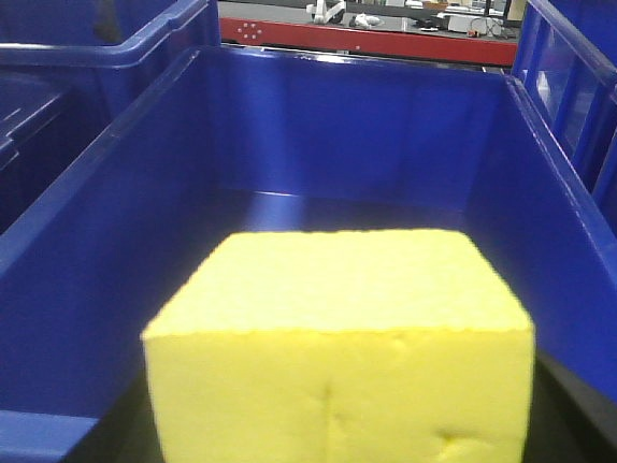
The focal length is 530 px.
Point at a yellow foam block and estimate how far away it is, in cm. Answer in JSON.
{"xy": [338, 373], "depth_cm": 7.4}
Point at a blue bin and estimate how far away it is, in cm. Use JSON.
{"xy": [582, 47], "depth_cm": 65.3}
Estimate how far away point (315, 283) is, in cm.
8.4
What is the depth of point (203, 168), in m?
0.585
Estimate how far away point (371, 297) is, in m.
0.080
